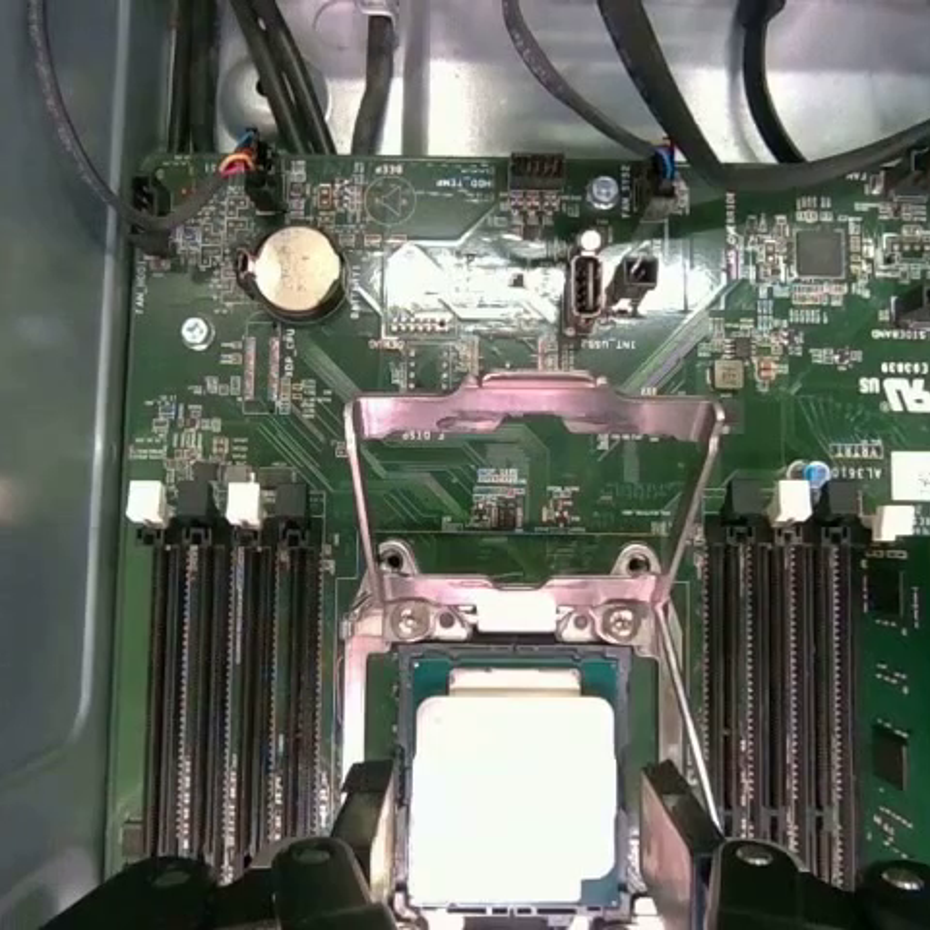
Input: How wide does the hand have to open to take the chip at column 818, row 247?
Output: ~1 centimeter
